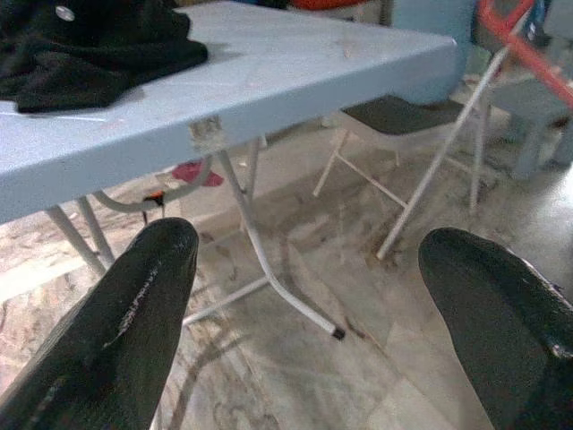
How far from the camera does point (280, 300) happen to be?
3.478 feet

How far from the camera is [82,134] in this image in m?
0.330

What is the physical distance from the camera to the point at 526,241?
1153 mm

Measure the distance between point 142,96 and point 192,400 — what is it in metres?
0.744

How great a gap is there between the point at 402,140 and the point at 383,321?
483 millimetres

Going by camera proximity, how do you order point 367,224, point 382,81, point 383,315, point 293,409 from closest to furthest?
1. point 382,81
2. point 293,409
3. point 383,315
4. point 367,224

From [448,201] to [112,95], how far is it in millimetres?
1224

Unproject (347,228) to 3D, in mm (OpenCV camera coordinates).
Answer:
(207, 49, 1264)

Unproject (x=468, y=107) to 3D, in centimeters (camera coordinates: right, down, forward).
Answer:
(48.2, -28.7, 96.4)

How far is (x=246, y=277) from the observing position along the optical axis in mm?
1138

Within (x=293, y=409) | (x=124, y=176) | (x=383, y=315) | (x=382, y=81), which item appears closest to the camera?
(x=124, y=176)

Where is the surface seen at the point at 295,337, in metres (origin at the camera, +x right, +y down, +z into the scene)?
(0.021, 0.326, 0.967)

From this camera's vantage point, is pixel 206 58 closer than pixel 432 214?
Yes

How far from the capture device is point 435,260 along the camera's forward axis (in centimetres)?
9.5

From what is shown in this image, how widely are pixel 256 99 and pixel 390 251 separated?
2.953ft

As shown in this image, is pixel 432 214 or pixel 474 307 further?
pixel 432 214

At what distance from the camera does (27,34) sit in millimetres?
381

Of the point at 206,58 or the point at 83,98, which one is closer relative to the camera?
the point at 83,98

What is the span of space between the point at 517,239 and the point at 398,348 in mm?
581

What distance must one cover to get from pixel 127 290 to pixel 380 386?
0.919m

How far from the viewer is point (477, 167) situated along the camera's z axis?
3.707 ft

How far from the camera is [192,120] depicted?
34.5 cm

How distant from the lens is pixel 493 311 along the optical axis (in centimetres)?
7.3
